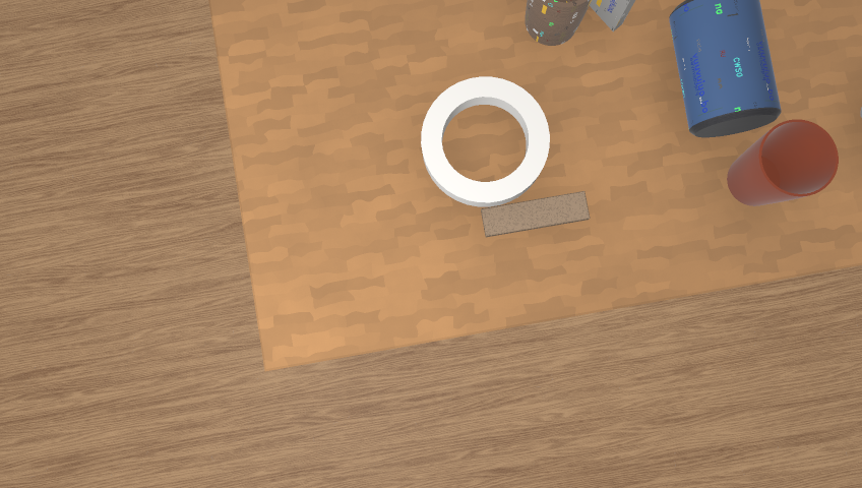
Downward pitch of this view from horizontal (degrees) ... 84 degrees
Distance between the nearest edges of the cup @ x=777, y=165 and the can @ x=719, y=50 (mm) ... 14 mm
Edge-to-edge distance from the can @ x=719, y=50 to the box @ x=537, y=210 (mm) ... 102 mm
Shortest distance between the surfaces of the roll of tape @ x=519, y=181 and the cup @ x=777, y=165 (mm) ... 159 mm
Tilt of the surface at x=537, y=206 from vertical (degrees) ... 90 degrees
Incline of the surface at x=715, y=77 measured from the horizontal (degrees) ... 35 degrees
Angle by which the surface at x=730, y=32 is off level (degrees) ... 7 degrees
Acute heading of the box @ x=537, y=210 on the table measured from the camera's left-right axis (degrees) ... 10 degrees
